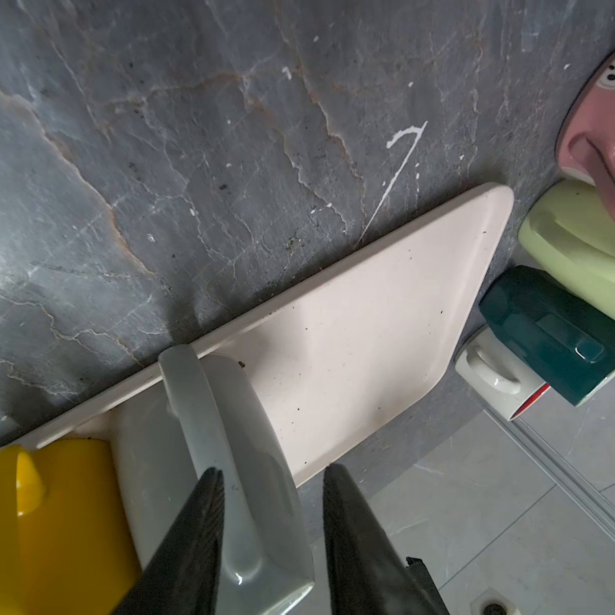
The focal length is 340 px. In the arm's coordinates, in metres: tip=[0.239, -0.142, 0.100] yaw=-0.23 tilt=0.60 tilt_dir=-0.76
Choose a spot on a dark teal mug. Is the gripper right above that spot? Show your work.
Dark teal mug: pixel (574, 344)
Going straight down, the gripper lands at: (166, 284)
Gap right in the picture ≈ 0.288 m
Gap up in the picture ≈ -0.121 m
Picture right, in the arm's axes = (cos(yaw), sin(yaw)) = (cos(-0.23), sin(-0.23)) = (0.974, -0.228)
Picture up, in the arm's axes = (-sin(yaw), cos(yaw)) = (0.228, 0.974)
Move = gap right * picture right + gap up * picture up = 0.288 * (0.974, -0.228) + (-0.121) * (0.228, 0.974) = (0.253, -0.184) m
Goal = tip + move = (0.239, -0.142) + (0.253, -0.184) = (0.492, -0.326) m
Length of the move = sqrt(0.253^2 + (-0.184)^2) = 0.313 m
Lined up (within 0.02 m)? 0.313 >= 0.02, so no
